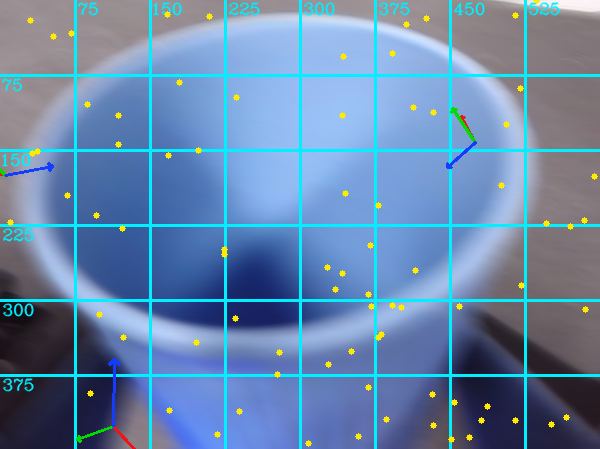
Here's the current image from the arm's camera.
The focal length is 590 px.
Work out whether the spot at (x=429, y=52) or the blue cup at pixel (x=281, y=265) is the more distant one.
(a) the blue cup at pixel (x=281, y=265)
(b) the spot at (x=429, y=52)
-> (a)
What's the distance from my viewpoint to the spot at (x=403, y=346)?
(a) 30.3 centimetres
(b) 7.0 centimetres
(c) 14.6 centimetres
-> (b)
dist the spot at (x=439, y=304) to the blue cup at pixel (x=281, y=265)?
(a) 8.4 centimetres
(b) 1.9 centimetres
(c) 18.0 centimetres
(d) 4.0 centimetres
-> (a)
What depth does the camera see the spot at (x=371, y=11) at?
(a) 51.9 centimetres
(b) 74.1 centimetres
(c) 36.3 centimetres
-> (b)
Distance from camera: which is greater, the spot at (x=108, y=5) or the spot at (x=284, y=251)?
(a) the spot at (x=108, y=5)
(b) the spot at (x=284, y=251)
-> (a)
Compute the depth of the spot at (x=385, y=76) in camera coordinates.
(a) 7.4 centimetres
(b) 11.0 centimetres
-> (b)
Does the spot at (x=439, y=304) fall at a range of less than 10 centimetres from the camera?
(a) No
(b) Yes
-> (b)
